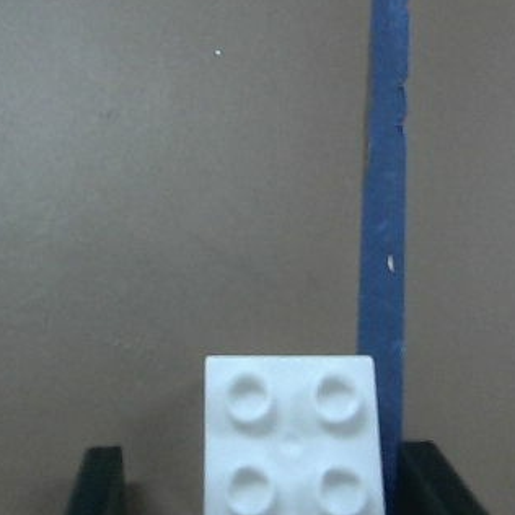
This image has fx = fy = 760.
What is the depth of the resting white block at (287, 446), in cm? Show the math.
True span ≈ 3.1 cm
Endpoints: (206, 446), (378, 446)
Span in pixels = 378 - 206 = 172 px
Distance from the camera = focal length * true span / span in pixels = 760 * 3.1 / 172 = 13.7 cm
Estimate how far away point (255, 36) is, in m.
0.193
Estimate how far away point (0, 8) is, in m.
0.197
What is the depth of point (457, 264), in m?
0.170
